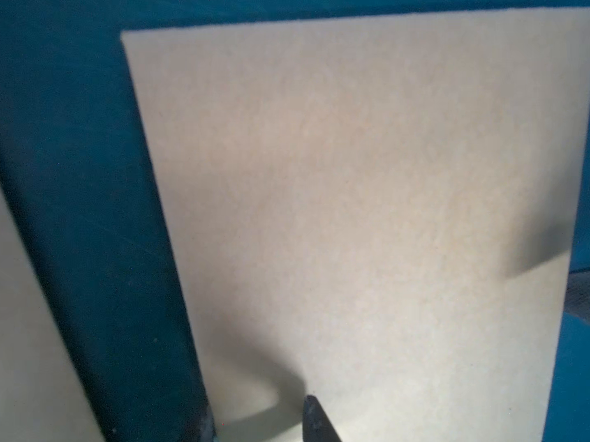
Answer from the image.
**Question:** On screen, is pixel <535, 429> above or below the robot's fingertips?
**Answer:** below

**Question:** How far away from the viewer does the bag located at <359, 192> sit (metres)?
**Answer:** 0.091

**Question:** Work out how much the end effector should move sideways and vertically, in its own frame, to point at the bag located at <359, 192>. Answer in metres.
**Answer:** right: 0.033 / up: 0.062

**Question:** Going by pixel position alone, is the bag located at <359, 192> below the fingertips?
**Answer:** no

